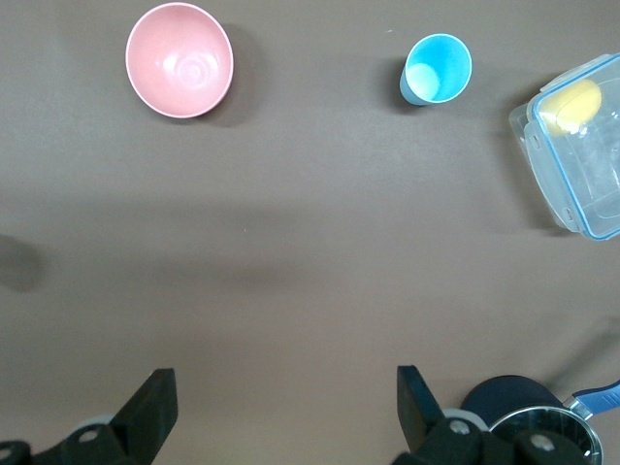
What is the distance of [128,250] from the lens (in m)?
0.557

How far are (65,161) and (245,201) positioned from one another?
0.265m

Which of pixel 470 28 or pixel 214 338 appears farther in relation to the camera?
pixel 214 338

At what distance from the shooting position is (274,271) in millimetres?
555

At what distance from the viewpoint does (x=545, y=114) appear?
1.439ft

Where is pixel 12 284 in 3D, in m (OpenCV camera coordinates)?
(-0.456, 0.080, 0.572)

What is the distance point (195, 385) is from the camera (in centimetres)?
59.2

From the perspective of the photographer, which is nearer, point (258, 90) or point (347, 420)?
point (258, 90)

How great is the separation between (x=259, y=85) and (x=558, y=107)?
37.3 cm

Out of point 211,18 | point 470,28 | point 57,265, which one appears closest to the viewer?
point 211,18

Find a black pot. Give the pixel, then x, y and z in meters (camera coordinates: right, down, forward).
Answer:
[512,394], at (0.288, 0.230, 0.525)

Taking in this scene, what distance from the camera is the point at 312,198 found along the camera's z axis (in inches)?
21.07

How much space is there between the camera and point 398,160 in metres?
0.523

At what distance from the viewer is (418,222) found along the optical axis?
1.760 ft

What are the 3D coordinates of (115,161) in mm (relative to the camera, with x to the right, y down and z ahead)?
(-277, -101, 535)

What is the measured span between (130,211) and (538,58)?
1.980ft

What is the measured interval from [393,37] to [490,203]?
264 mm

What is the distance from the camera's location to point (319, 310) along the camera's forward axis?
0.563m
